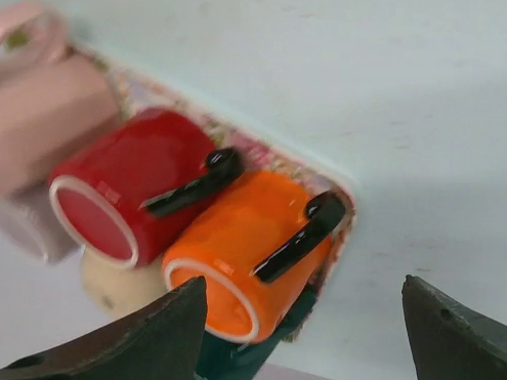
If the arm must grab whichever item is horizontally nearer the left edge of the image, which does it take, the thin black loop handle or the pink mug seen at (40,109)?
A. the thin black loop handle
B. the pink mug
B. the pink mug
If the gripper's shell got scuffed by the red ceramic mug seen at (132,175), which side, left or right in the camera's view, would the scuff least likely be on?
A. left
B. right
B. right
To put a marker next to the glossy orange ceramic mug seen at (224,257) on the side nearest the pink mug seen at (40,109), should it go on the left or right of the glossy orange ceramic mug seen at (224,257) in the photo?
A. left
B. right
A. left
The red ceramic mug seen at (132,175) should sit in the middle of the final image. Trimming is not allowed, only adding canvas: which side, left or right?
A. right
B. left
B. left
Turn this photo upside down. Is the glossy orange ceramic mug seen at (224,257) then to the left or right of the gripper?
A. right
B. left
A. right
